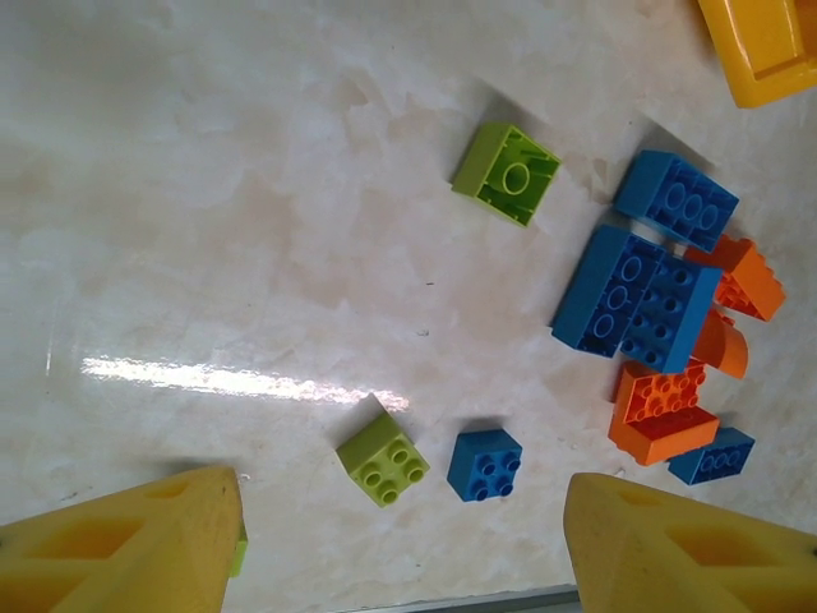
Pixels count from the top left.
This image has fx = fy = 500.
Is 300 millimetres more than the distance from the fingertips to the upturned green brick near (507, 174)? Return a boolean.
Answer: True
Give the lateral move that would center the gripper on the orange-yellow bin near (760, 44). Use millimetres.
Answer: 152 millimetres right.
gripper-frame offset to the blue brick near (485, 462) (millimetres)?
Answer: 43 millimetres right, 114 millimetres down and 131 millimetres forward.
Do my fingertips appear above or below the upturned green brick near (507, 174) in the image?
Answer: Below.
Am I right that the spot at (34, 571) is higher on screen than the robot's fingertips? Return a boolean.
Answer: False.
